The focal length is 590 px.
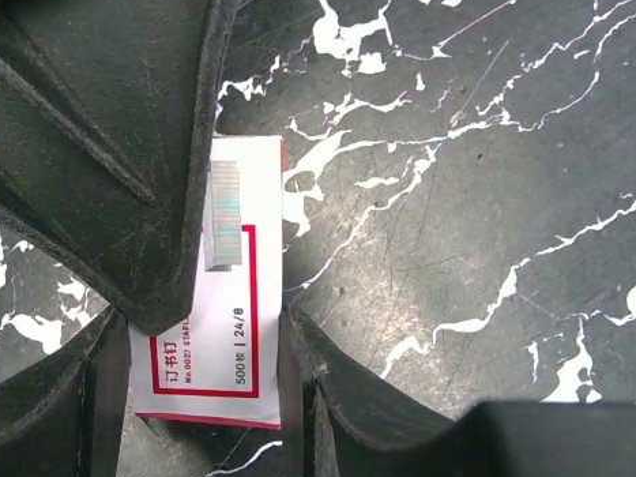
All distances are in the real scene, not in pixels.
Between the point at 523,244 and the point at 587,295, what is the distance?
24mm

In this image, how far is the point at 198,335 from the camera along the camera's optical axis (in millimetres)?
140

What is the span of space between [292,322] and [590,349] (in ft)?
0.341

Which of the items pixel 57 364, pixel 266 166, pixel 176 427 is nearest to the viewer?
pixel 57 364

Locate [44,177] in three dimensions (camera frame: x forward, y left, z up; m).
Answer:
(0.108, 0.053, 0.012)

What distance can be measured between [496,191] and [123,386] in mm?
121

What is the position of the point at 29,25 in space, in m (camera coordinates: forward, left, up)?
(0.094, 0.048, 0.036)

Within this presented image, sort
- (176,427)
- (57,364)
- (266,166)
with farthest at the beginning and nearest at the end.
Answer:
(176,427) > (266,166) > (57,364)

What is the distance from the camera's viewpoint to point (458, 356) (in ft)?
0.598

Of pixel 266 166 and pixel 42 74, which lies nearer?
pixel 42 74

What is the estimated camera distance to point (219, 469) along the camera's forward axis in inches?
6.97

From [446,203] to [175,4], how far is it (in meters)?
0.108

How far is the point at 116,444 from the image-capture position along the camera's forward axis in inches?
4.42

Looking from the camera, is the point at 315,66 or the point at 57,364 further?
the point at 315,66

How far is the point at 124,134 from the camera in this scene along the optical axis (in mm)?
108

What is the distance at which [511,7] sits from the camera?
0.185 m

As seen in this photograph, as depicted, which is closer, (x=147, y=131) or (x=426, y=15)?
(x=147, y=131)

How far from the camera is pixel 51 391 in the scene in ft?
0.275

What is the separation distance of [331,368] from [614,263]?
0.397 feet

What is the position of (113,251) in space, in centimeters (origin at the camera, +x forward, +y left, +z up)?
(12.0, 4.3, -0.3)

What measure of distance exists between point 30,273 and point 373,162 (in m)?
0.111

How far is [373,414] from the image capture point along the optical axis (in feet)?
0.261

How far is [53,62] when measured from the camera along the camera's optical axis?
98 millimetres
